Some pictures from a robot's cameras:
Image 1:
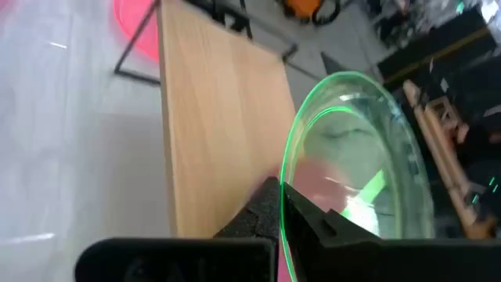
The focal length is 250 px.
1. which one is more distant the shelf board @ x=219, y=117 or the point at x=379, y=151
The shelf board @ x=219, y=117.
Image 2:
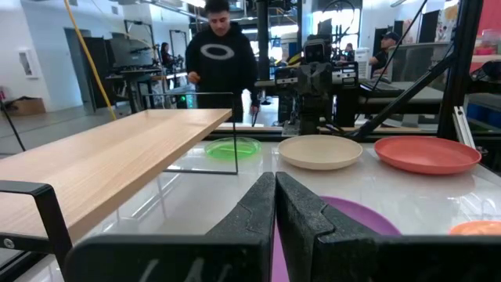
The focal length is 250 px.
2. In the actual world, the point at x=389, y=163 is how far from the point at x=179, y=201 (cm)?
44.5 centimeters.
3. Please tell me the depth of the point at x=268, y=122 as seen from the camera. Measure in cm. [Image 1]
30.5 centimeters.
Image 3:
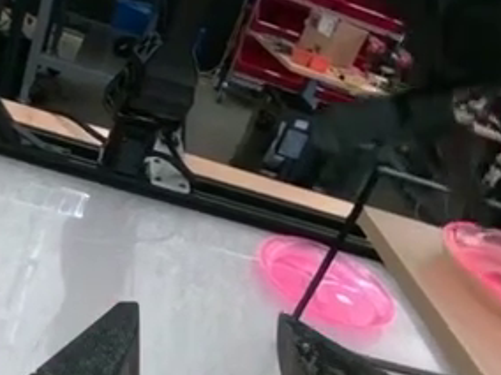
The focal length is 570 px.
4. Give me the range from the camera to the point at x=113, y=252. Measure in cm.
52.5 centimeters.
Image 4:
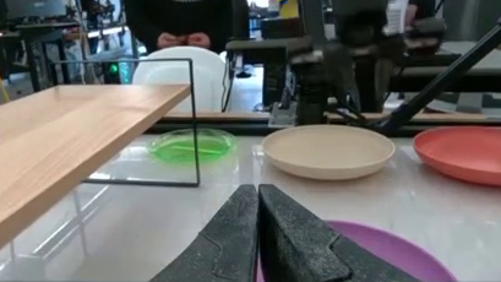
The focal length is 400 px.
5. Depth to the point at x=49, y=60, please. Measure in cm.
384.0 centimeters.
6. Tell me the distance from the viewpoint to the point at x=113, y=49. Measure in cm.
484.2 centimeters.
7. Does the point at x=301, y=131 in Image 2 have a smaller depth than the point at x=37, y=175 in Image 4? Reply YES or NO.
NO.
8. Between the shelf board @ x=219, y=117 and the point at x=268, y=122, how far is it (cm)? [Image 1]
7.6 centimeters.
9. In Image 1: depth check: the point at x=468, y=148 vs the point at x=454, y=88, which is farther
The point at x=454, y=88.
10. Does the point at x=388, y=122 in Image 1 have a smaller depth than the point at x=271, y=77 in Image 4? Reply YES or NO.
YES.
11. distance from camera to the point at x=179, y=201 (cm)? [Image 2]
47.4 centimeters.
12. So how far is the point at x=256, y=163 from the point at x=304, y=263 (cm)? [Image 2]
55.0 centimeters.
